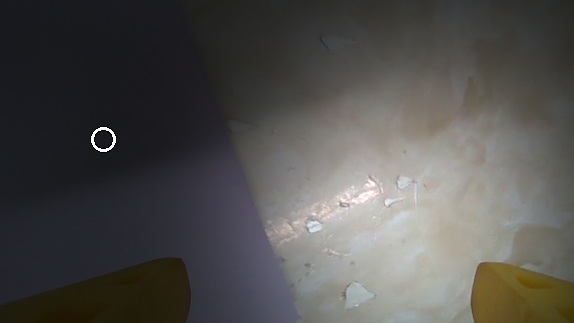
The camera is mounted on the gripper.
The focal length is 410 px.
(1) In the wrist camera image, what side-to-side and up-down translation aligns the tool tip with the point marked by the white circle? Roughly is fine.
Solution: left: 78 millimetres / up: 8 millimetres
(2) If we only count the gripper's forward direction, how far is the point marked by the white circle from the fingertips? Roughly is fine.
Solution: 56 millimetres
